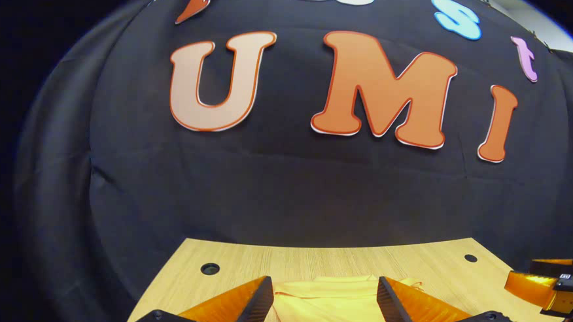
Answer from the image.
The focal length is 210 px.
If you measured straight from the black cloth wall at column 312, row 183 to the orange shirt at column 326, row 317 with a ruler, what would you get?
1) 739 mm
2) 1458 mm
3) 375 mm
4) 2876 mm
3
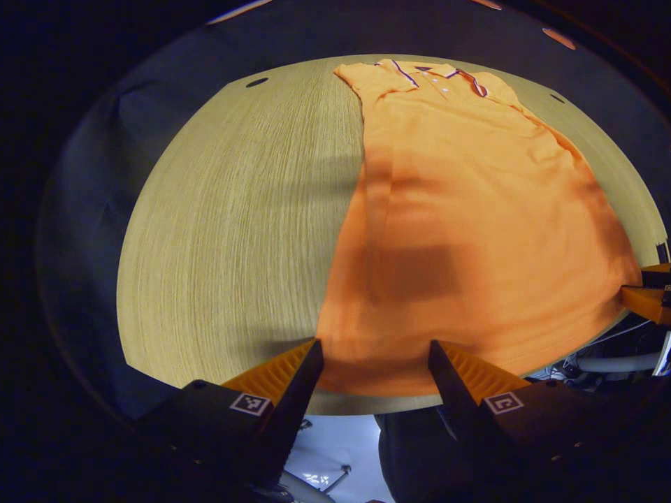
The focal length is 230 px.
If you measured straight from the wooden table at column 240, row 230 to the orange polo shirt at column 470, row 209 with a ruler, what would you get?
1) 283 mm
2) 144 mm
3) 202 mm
3
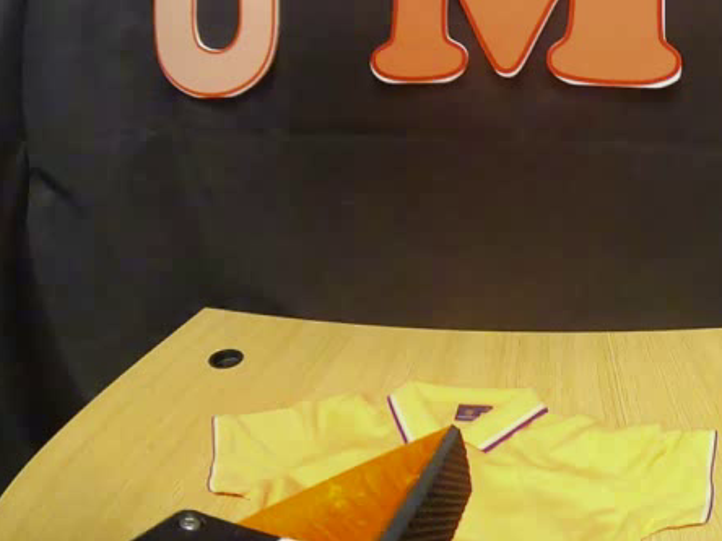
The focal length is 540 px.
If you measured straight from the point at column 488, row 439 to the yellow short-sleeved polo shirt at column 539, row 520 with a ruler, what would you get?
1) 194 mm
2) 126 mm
2
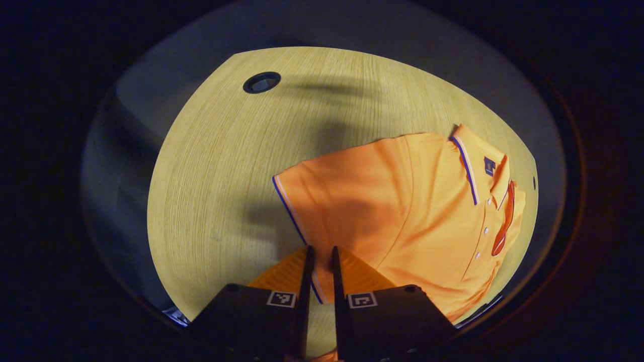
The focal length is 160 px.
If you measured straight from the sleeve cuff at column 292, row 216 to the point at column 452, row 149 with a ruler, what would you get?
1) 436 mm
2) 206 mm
2
